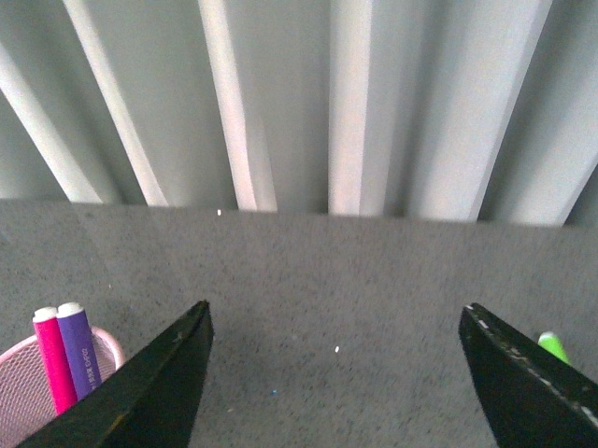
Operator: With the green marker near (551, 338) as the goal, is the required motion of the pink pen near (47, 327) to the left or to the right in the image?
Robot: right
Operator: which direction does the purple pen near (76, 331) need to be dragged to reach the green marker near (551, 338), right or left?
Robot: right
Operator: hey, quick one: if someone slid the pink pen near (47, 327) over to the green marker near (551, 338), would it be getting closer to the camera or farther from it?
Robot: farther
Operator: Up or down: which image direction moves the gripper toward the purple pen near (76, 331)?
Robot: down
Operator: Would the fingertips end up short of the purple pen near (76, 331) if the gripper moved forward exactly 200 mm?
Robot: no
